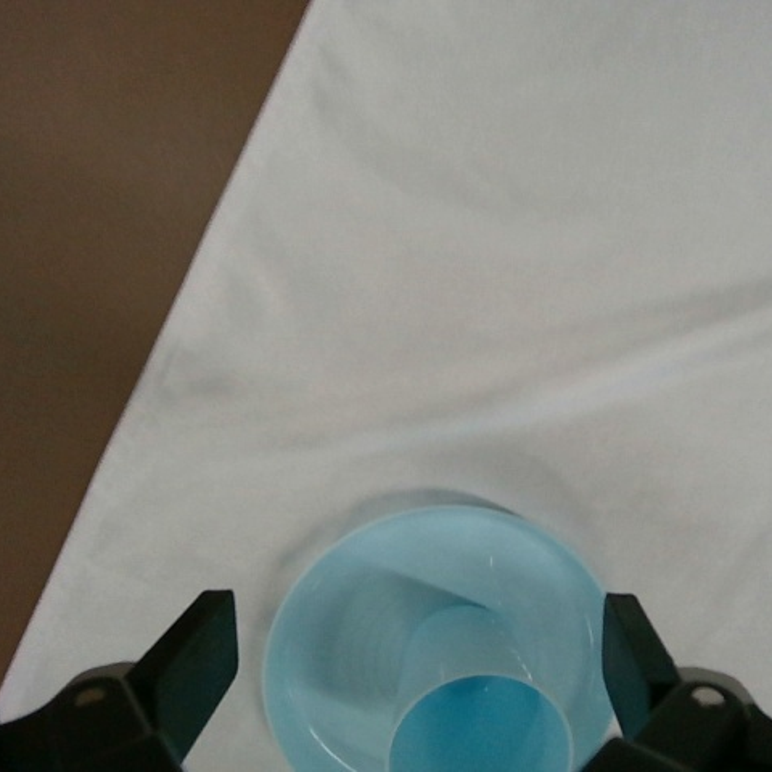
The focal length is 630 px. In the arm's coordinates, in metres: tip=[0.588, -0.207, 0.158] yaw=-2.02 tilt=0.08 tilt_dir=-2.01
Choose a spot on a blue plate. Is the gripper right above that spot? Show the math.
Blue plate: at (333, 618)
Going straight down, the gripper lands at: (413, 486)
Offset right in the image ≈ -0.043 m
Offset up in the image ≈ -0.067 m
Image right, in the arm's axes = (cos(yaw), sin(yaw)) = (cos(-2.02), sin(-2.02)) = (-0.434, -0.901)
Image up, in the arm's axes = (-sin(yaw), cos(yaw)) = (0.901, -0.434)
Move = offset right * image right + offset up * image up = -0.043 * (-0.434, -0.901) + (-0.067) * (0.901, -0.434) = (-0.042, 0.068) m
New position = tip + move = (0.588, -0.207) + (-0.042, 0.068) = (0.546, -0.139) m
Length of the move = sqrt((-0.042)^2 + 0.068^2) = 0.080 m
Lined up (within 0.02 m)? 0.080 >= 0.02, so no
